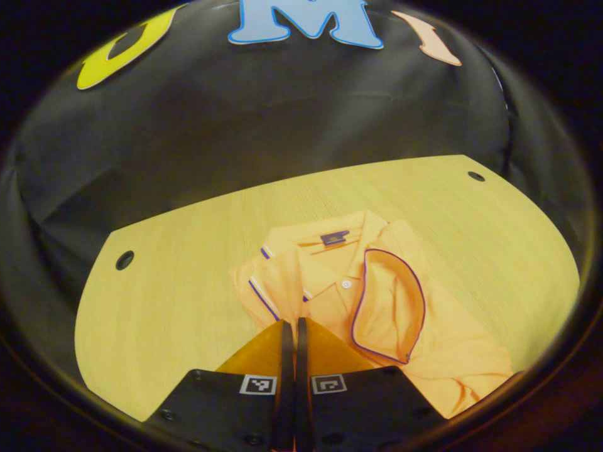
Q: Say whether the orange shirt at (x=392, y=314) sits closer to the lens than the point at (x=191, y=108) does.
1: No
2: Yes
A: 2: Yes
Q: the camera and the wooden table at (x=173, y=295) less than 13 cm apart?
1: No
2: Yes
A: 1: No
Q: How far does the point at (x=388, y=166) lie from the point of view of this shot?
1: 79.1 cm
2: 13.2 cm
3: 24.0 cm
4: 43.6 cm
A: 4: 43.6 cm
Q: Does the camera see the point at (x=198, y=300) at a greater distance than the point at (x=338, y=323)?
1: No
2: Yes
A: 2: Yes
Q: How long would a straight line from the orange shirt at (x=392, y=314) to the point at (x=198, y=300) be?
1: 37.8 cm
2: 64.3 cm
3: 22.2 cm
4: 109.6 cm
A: 3: 22.2 cm
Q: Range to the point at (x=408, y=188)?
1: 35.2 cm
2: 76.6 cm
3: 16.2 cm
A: 1: 35.2 cm
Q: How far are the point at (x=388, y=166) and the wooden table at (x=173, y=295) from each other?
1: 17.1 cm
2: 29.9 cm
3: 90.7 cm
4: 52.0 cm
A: 4: 52.0 cm
